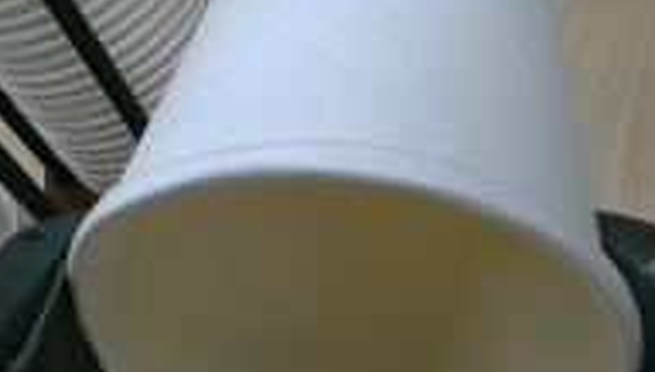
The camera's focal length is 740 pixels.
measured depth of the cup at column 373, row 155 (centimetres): 6
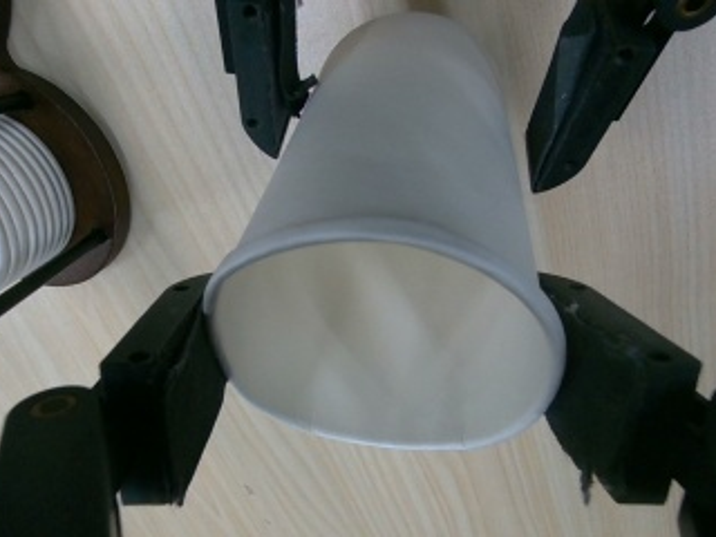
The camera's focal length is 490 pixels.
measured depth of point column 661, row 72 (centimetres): 16
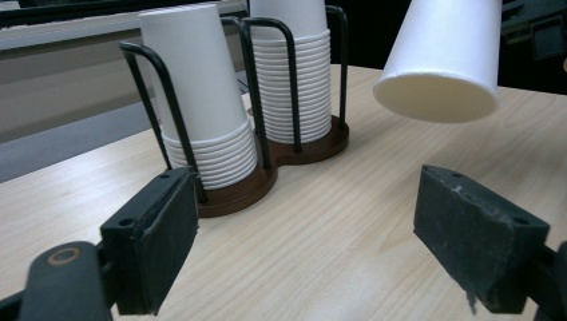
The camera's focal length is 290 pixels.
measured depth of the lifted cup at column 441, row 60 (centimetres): 17
